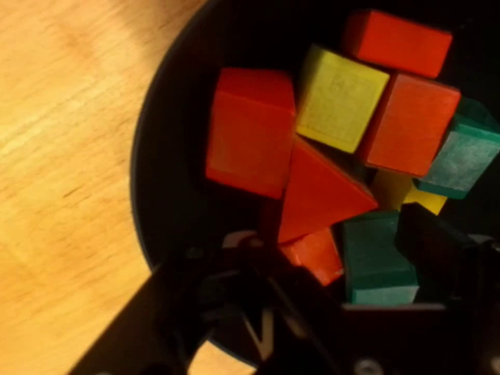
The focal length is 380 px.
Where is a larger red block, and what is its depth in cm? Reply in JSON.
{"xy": [252, 138], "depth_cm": 14.1}
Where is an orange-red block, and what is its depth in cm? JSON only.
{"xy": [413, 124], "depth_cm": 14.3}
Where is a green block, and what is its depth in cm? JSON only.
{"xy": [380, 260], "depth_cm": 16.5}
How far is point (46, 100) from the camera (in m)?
0.180
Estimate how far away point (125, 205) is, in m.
0.201
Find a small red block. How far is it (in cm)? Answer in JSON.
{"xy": [314, 254], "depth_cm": 16.5}
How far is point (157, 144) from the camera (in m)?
0.139
